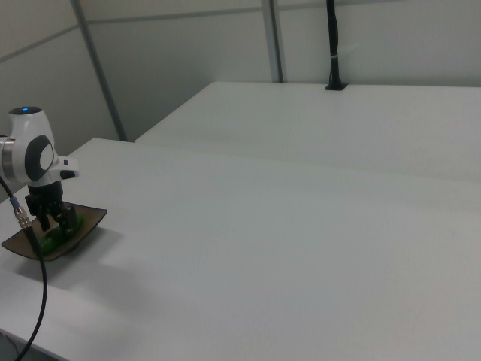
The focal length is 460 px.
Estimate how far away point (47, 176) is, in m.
1.068
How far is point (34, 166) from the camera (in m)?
0.952
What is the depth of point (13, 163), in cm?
93.4
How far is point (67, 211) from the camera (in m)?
1.117
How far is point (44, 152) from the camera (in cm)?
97.9
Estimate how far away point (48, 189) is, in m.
1.091
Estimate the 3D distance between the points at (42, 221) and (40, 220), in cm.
0.5
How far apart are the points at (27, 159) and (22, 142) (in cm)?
4.0
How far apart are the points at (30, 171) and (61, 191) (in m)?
0.187
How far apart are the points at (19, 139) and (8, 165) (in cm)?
5.8
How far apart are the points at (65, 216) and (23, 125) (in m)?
0.255
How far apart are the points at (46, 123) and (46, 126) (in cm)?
0.7
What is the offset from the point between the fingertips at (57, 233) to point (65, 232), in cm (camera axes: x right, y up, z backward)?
3.5, 0.8, 3.4
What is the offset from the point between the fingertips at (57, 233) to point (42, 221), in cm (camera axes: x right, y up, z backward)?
-3.5, 3.3, 1.0
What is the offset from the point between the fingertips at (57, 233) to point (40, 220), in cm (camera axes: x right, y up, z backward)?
-3.7, 3.5, 1.4
